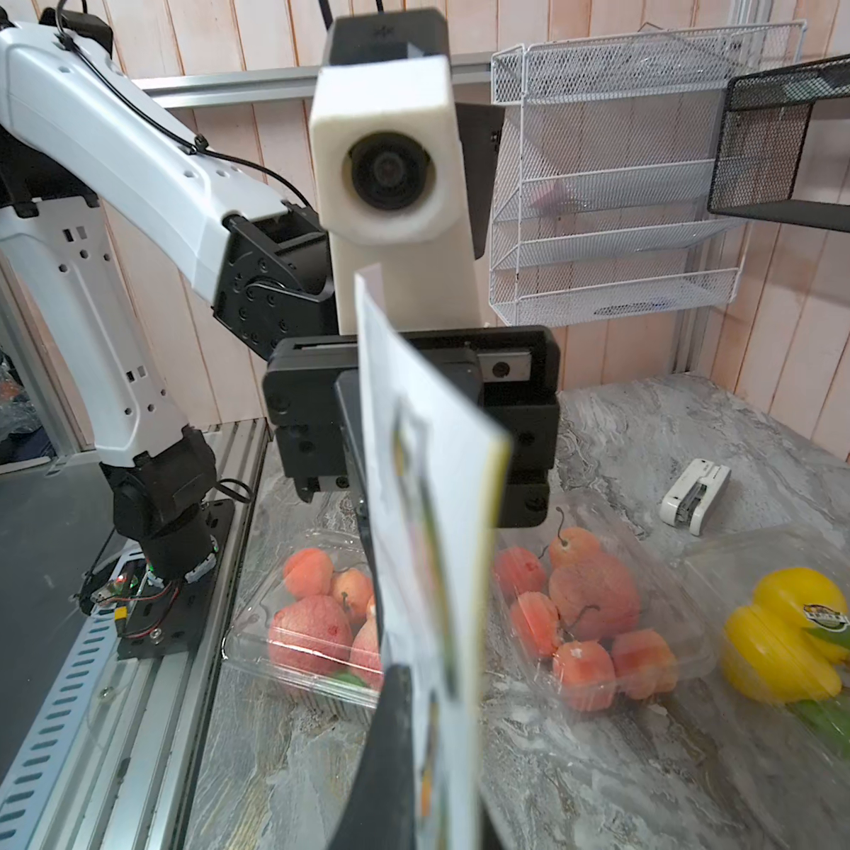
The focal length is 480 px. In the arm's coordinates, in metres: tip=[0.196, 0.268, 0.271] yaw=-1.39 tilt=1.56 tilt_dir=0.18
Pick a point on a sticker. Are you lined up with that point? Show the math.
Sticker: at (828, 618)
Going straight down, the gripper lands: below the picture
Offset right in the picture ≈ 0.262 m
Offset up in the picture ≈ 0.169 m
Picture right, in the arm's axes = (cos(yaw), sin(yaw)) = (cos(-1.39), sin(-1.39)) = (0.180, -0.984)
Picture up, in the arm's axes = (-sin(yaw), cos(yaw)) = (0.984, 0.180)
Move = offset right · picture right + offset up · picture up = 0.262 · (0.180, -0.984) + 0.169 · (0.984, 0.180) = (0.213, -0.227) m
Goal = tip + move = (0.196, 0.268) + (0.213, -0.227) = (0.409, 0.041) m
Length of the move = √(0.213² + (-0.227)²) = 0.311 m
Lined up (within 0.02 m)? 0.311 ≥ 0.02, so no
